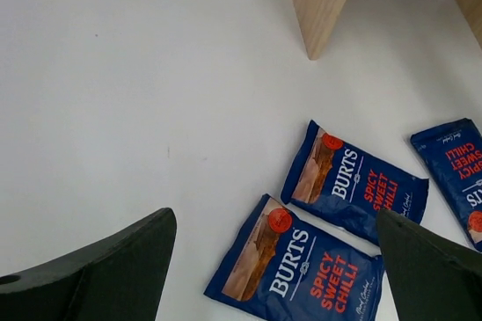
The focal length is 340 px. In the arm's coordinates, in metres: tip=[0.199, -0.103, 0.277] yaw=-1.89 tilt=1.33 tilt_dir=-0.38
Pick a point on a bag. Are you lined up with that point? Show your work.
Bag: pixel (288, 273)
Spot straight below the gripper: (226, 293)
Gap right in the picture ~ 0.065 m
Gap up in the picture ~ 0.023 m
Picture right, in the arm's axes = (cos(yaw), sin(yaw)) = (cos(-1.89), sin(-1.89)) = (-0.314, -0.949)
Picture up, in the arm's axes = (-sin(yaw), cos(yaw)) = (0.949, -0.314)
Move = gap right * picture right + gap up * picture up = 0.065 * (-0.314, -0.949) + 0.023 * (0.949, -0.314) = (0.001, -0.069) m
Target = tip + move = (0.199, -0.103) + (0.001, -0.069) = (0.200, -0.172) m
Distance to move = sqrt(0.001**2 + (-0.069)**2) = 0.069 m
Lined up (within 0.02 m)? 0.069 >= 0.02, so no
